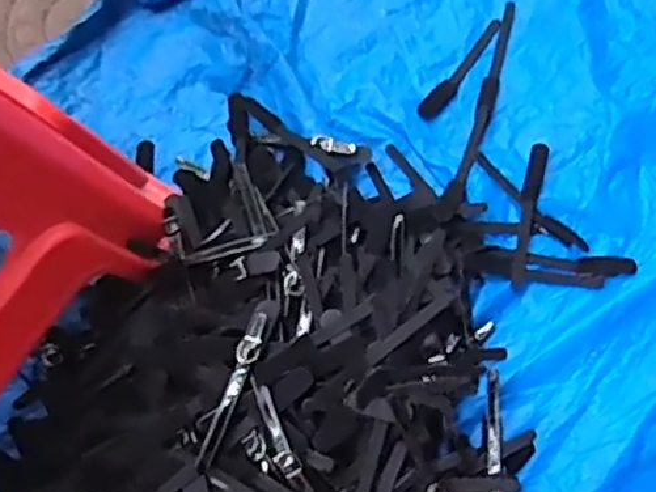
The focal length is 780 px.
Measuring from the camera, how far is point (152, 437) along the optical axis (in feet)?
2.039

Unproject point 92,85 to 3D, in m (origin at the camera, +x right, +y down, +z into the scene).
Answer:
(-0.245, -0.170, 0.852)

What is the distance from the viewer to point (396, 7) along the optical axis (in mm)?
838

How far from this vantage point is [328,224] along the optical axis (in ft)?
2.318

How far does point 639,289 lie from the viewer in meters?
0.698

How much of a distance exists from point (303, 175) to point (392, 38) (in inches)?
7.35

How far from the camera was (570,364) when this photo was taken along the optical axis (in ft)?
2.301

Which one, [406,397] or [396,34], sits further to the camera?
[396,34]

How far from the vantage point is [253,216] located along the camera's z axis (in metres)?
0.703

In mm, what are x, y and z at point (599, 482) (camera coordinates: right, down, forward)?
(239, 207, 660)

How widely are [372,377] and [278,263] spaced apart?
124mm

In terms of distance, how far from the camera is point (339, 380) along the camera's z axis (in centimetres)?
62.9

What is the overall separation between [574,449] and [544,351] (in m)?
0.093

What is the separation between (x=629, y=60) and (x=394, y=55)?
0.241 metres

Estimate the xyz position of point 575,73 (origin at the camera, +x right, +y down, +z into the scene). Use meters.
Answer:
(0.252, -0.173, 0.762)

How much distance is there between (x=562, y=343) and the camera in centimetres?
70.3

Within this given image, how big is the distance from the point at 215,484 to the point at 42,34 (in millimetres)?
546

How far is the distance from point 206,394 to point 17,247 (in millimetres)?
175

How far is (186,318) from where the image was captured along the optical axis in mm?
679
